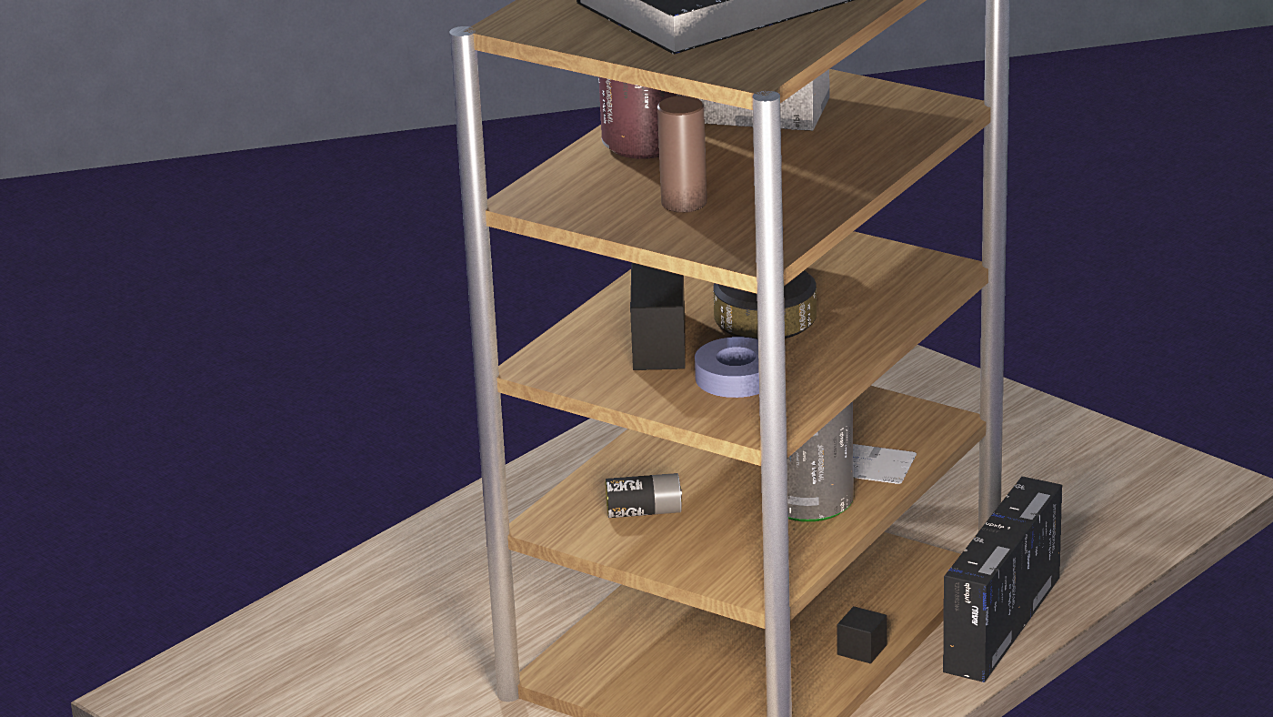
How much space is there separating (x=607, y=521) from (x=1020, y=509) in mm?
376

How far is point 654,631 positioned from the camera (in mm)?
2739

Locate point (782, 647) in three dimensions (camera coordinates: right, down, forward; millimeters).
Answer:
(115, 228, 2479)

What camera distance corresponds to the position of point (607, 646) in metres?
2.722

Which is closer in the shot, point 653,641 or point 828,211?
point 828,211

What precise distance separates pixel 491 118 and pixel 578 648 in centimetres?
337.2

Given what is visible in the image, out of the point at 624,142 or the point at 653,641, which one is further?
the point at 653,641

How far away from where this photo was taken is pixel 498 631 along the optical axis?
8.677 feet

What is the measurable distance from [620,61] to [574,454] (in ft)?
2.555

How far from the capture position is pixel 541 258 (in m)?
5.473

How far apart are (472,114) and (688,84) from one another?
0.670 ft

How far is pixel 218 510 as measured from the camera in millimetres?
4757

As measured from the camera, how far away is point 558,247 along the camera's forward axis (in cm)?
550.8

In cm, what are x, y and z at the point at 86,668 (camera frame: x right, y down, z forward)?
(-76.8, 43.2, 439.0)

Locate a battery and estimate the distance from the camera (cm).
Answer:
[643, 495], 260.4 cm

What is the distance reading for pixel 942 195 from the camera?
5.637 metres

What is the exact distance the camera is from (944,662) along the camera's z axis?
2.684 meters

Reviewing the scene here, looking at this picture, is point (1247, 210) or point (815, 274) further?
point (1247, 210)
